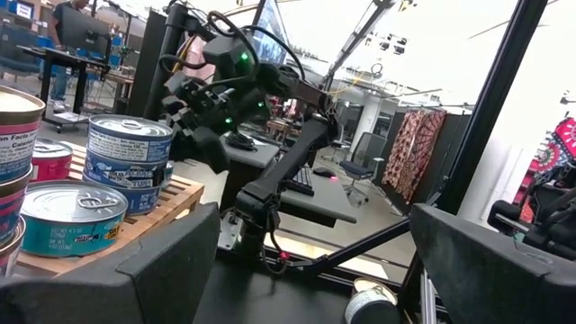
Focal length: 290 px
The fingertips will meet the can @ column 22, row 106 after a gripper-frame move of 6.2 inches to the left, 1.2 inches up and 2.5 inches forward.
From the end effector fingertips to the teal tin @ column 73, row 211 it is 9.2 inches.
To center on the blue-labelled tin @ column 129, row 139, the arm must translate left.
